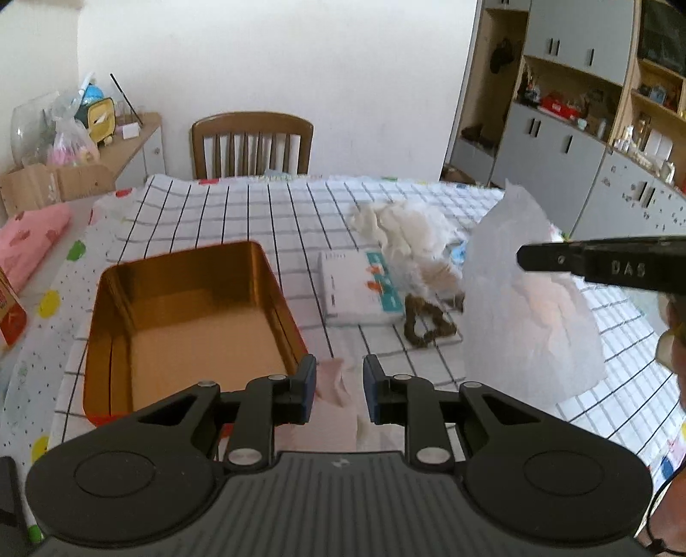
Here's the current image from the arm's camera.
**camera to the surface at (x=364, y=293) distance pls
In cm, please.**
About 35.4 cm.

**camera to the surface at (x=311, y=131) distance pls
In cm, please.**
About 102.6 cm.

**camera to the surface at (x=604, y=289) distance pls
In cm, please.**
About 47.1 cm.

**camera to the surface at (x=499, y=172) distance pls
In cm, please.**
About 246.7 cm.

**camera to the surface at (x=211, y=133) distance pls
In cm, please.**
About 101.0 cm.

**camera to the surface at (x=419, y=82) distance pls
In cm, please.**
About 115.9 cm.

